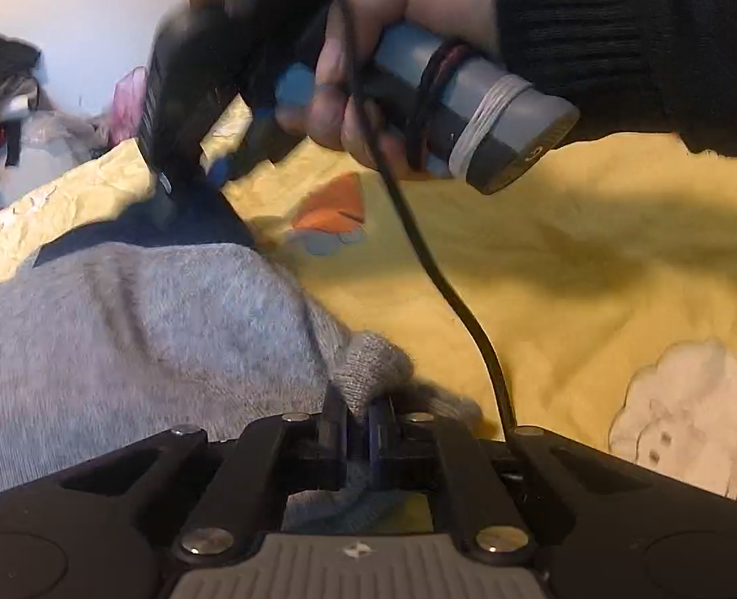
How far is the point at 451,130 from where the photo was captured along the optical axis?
0.154 metres

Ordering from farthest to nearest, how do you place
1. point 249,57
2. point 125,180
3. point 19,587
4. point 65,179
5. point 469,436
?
point 65,179 → point 125,180 → point 249,57 → point 469,436 → point 19,587

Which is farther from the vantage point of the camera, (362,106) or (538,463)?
(362,106)

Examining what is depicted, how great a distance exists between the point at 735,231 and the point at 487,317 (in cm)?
13.9

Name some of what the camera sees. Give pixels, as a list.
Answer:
- navy-blue panel [200, 220]

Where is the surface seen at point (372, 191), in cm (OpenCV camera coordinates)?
(0.2, -6.4, 29.6)

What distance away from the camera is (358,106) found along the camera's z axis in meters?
0.164

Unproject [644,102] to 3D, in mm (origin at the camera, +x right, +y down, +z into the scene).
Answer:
(87, -60, 131)

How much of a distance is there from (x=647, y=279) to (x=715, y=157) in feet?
0.470

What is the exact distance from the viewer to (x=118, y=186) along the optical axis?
461mm

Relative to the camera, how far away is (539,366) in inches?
6.51

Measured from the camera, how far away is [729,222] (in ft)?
0.662

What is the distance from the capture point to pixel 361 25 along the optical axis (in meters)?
0.149

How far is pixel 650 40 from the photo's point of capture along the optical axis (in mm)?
117

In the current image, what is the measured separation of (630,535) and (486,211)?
214mm

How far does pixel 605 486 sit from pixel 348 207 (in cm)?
23.5

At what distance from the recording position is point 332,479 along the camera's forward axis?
3.81 inches

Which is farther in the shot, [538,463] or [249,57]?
[249,57]
